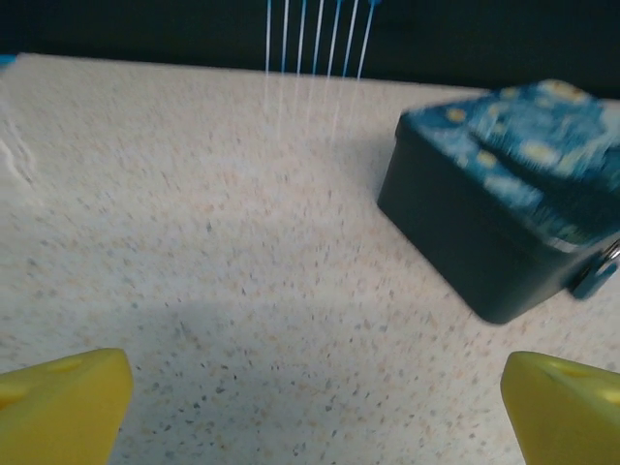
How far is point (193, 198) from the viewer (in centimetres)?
27.3

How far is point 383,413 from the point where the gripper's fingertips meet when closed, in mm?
111

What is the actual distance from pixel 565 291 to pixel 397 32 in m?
0.331

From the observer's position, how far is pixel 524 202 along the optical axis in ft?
0.620

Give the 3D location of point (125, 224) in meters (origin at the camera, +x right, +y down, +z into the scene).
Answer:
(-0.122, -0.005, 0.248)

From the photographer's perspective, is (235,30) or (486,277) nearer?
(486,277)

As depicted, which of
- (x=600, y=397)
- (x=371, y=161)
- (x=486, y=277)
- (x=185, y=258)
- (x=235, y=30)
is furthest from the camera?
(x=235, y=30)

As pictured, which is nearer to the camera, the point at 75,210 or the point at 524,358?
the point at 524,358

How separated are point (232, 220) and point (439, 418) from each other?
173mm

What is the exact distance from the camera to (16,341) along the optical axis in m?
0.188

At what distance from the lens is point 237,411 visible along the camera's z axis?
176mm

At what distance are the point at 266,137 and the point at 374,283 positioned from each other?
173 mm

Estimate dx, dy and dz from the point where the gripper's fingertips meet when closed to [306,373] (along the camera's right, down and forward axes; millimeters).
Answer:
(-3, 38, 100)

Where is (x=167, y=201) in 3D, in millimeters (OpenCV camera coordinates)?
(-101, -21, 267)

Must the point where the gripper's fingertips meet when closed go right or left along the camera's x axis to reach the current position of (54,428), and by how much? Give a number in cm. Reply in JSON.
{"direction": "left", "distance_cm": 4.8}

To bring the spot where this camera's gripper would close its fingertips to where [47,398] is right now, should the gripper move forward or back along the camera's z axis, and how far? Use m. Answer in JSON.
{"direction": "back", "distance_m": 0.026}

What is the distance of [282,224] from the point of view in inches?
10.39

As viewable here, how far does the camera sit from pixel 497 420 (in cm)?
18.6

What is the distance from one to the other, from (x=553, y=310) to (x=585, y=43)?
39.6 centimetres

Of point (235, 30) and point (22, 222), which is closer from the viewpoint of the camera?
point (22, 222)

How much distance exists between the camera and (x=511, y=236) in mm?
188

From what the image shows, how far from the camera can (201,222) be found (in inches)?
10.12

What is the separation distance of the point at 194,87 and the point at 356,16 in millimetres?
194

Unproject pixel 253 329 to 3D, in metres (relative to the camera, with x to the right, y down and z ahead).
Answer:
(-0.031, 0.054, 0.206)

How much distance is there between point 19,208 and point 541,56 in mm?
562

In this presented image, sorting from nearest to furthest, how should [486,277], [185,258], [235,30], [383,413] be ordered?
[383,413] < [486,277] < [185,258] < [235,30]

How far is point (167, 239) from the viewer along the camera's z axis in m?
0.244
